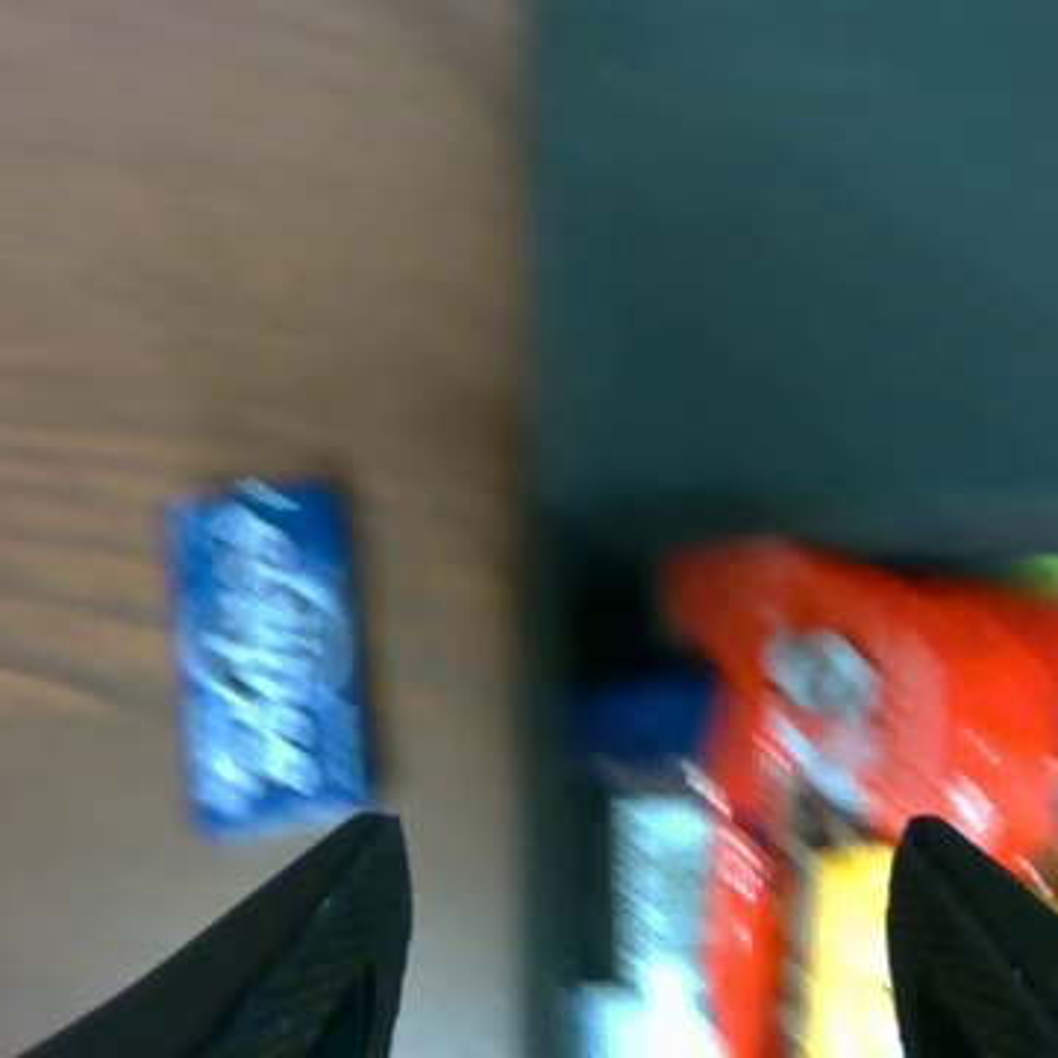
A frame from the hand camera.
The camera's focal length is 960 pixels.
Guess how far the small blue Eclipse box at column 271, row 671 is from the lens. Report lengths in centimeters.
21.1 cm
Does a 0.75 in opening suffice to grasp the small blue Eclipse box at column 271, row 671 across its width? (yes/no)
no
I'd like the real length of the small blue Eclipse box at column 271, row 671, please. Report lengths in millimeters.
79 mm
